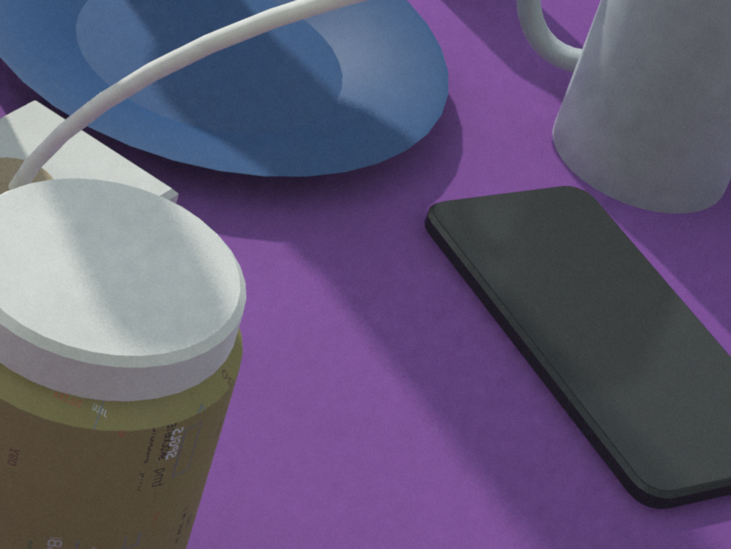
what is distance of the surface at <198, 294> to the camera
[A] 4.77 meters
[B] 0.55 meters
[C] 2.33 meters
[D] 1.13 meters
[B] 0.55 meters
From where the camera is, is the surface at <403, 41> the more distant one compared to the surface at <200, 485>?
[A] No
[B] Yes
[B] Yes
At what distance from the camera does the surface at <26, 168> appear?
[A] 0.71 meters
[B] 1.26 meters
[A] 0.71 meters
Can you estimate how far the surface at <579, 369> is from the surface at <26, 168>?
[A] 0.20 meters
[B] 0.69 meters
[C] 0.38 meters
[D] 1.28 meters
[A] 0.20 meters
Estimate the distance between the camera and the phone @ <600, 335>.
[A] 0.38 meters
[B] 0.78 meters
[B] 0.78 meters
please estimate depth for the surface at <57, 53>
[A] 1.56 meters
[B] 2.93 meters
[C] 0.83 meters
[C] 0.83 meters
By what amount is the surface at <579, 369> deeper than the surface at <148, 273>?
[A] 0.21 meters
[B] 0.12 meters
[A] 0.21 meters
